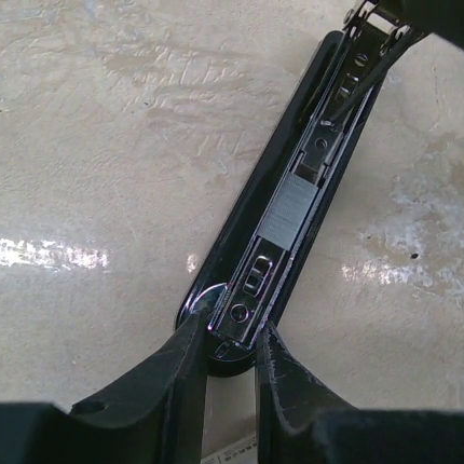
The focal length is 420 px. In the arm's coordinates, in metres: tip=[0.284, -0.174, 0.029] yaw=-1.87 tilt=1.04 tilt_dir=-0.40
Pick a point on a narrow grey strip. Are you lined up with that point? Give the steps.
Narrow grey strip: pixel (287, 210)
Going straight down, the gripper lands at: (231, 332)
Offset right in the image ≈ 0.018 m
Offset up in the image ≈ 0.042 m
Image right, in the arm's axes = (cos(yaw), sin(yaw)) = (cos(-1.87), sin(-1.87)) = (-0.295, -0.956)
Image up, in the arm's axes = (-sin(yaw), cos(yaw)) = (0.956, -0.295)
Move = offset right * image right + offset up * image up = 0.018 * (-0.295, -0.956) + 0.042 * (0.956, -0.295) = (0.035, -0.030) m
Target = tip + move = (0.284, -0.174) + (0.035, -0.030) = (0.319, -0.204) m
Length of the move = sqrt(0.035^2 + (-0.030)^2) = 0.046 m
Lined up (within 0.02 m)? 0.046 >= 0.02, so no
